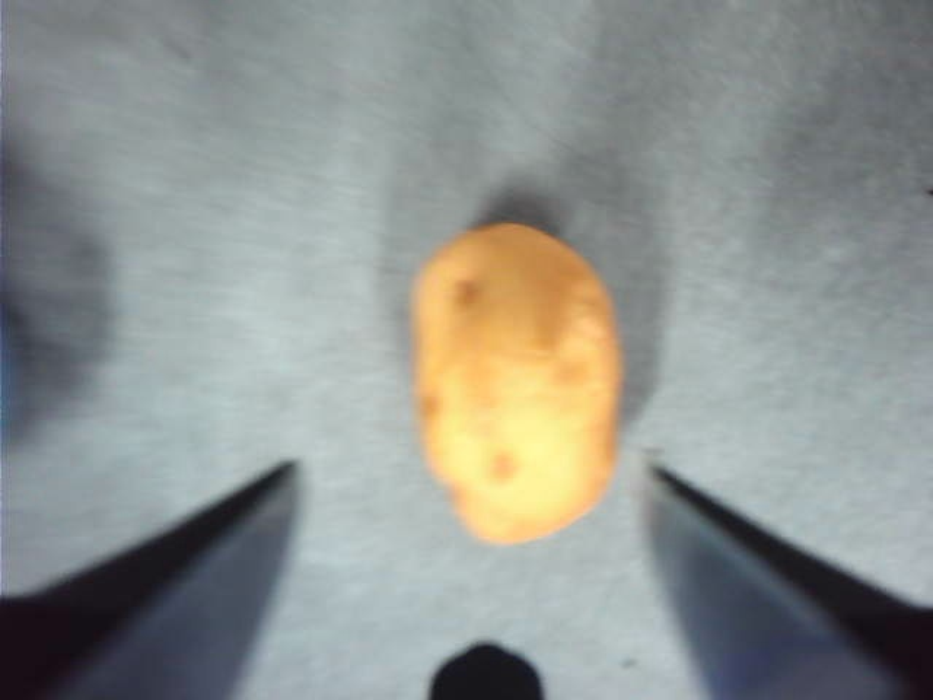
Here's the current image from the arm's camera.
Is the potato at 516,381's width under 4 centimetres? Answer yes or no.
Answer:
no
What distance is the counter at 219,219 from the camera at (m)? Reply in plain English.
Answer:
The counter at 219,219 has a depth from the camera of 0.239 metres.
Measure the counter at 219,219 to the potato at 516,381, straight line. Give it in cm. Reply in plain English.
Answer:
The real-world distance between the counter at 219,219 and the potato at 516,381 is approximately 13.7 centimetres.
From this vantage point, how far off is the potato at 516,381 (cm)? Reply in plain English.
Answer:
Seen from the camera, the potato at 516,381 lies at a depth of 16.9 centimetres.
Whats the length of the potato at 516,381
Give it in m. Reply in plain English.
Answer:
The length of the potato at 516,381 is about 0.093 metres.
